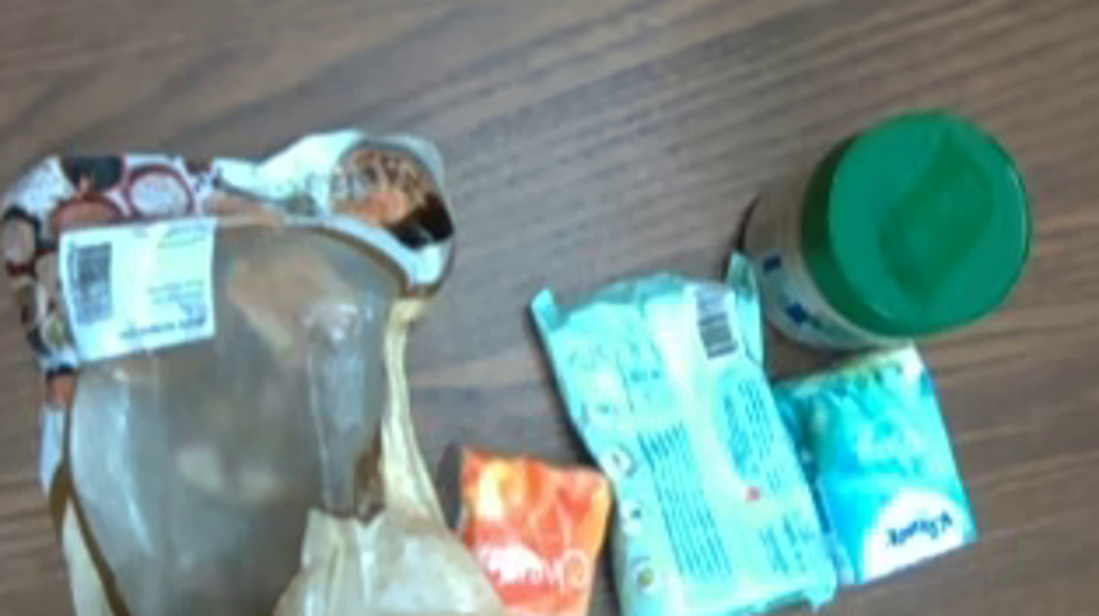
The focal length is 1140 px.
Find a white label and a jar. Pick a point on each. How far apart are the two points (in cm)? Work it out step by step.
White label: pixel (131, 267), depth ≈ 33.6 cm
Jar: pixel (887, 236), depth ≈ 33.1 cm
Gap in the image plane ≈ 22.3 cm
Depth gap = 33.6 - 33.1 = 0.5 cm
Distance = sqrt(gap in the image plane^2 + depth gap^2) = sqrt(22.3^2 + 0.5^2) = 22.3 cm
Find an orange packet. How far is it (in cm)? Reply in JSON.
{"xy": [537, 509], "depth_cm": 36.3}
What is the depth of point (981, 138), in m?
0.339
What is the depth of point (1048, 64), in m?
0.440
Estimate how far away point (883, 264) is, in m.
0.330
